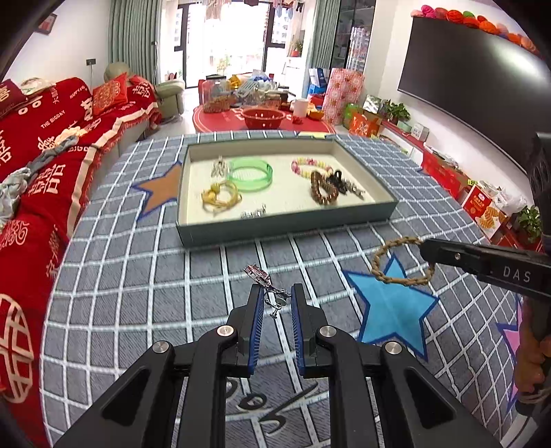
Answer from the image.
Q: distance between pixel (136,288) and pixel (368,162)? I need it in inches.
~18.6 inches
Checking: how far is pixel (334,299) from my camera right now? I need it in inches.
~7.6 inches
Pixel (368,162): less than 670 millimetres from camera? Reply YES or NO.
YES
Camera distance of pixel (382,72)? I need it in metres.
~1.850 metres
